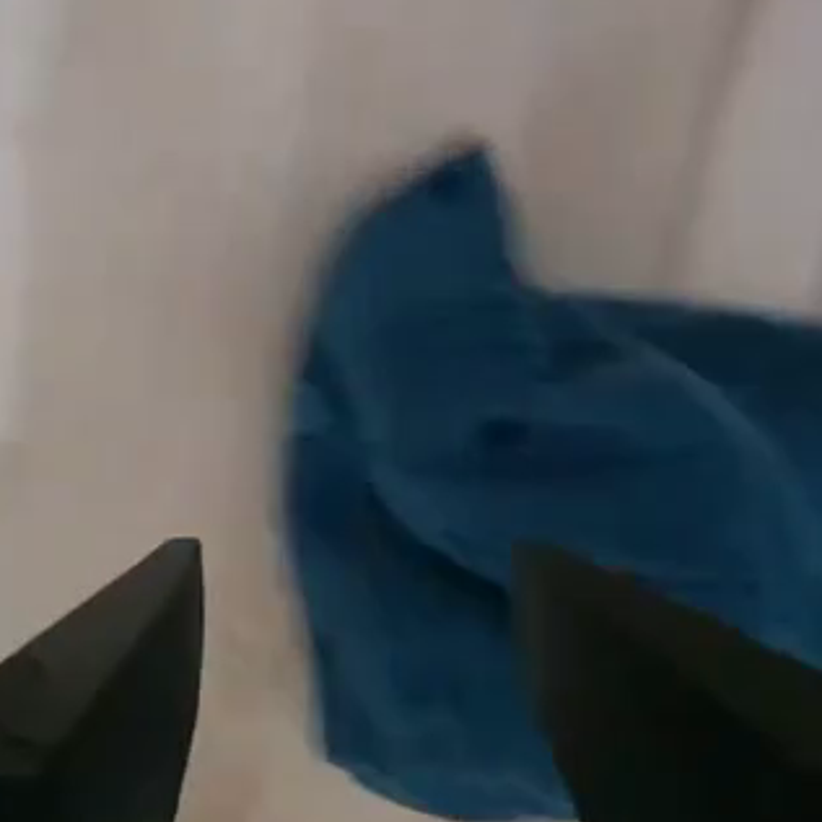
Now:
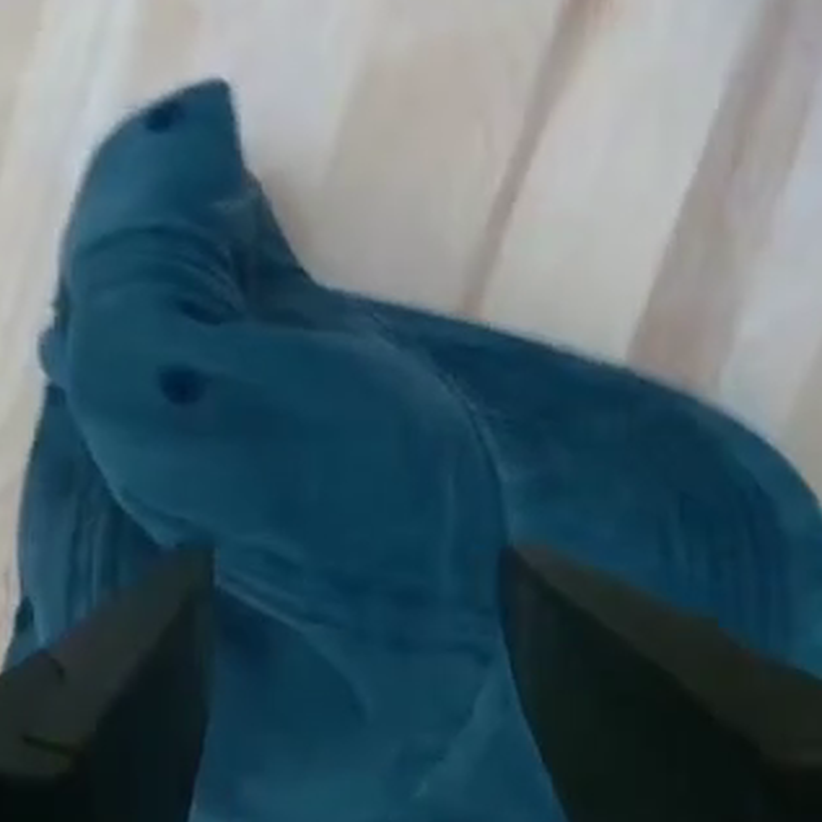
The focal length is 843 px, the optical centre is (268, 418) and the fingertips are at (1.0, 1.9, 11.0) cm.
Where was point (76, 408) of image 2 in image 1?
[382, 465]
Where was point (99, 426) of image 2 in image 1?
[415, 481]
